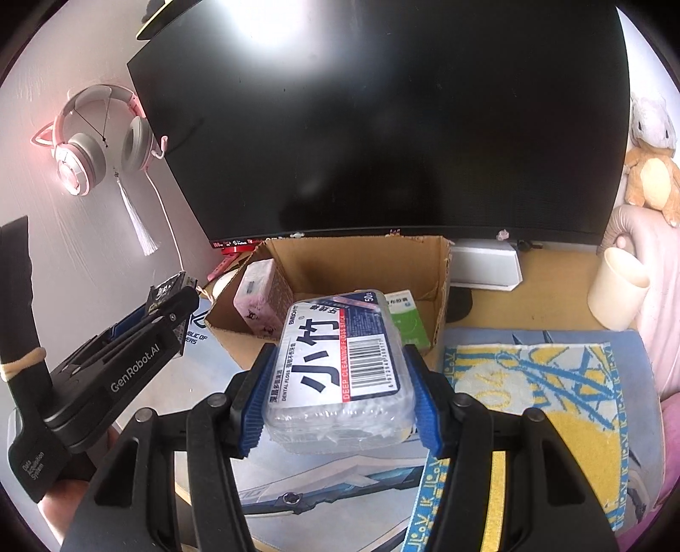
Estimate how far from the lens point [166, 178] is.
about 15.9 inches
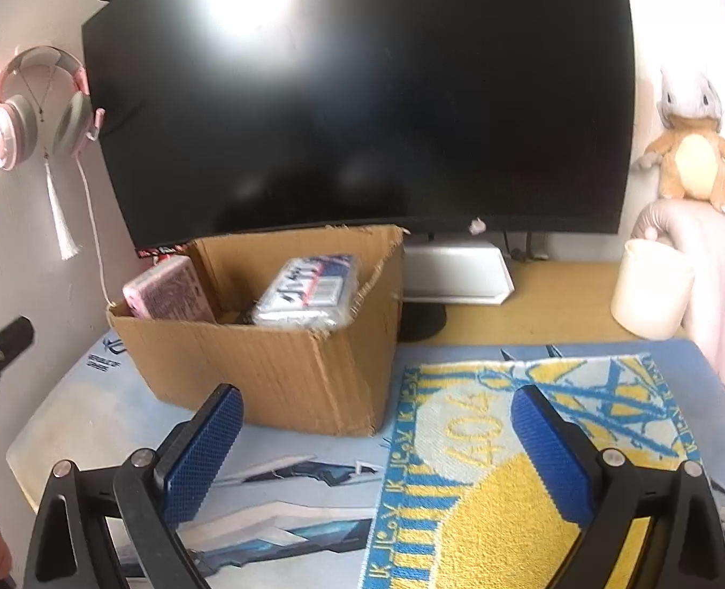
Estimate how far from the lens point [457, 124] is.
about 9.9 inches
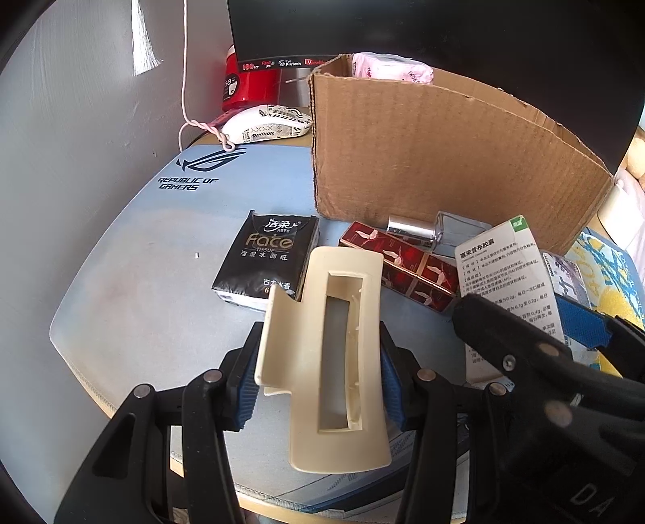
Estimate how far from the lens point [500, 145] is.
about 3.7 inches
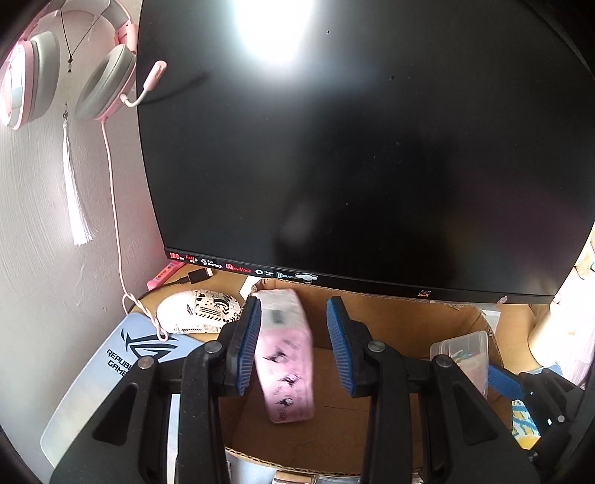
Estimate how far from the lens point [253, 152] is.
about 6.6 inches
